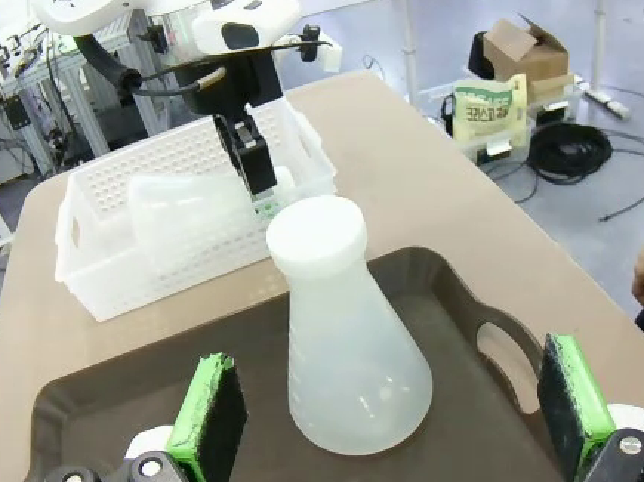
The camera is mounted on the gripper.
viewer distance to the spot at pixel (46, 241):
25.8 inches.
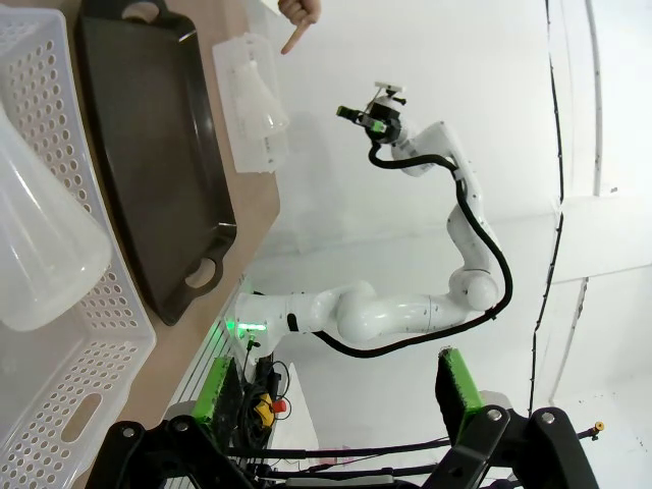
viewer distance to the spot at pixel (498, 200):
63.1 inches.
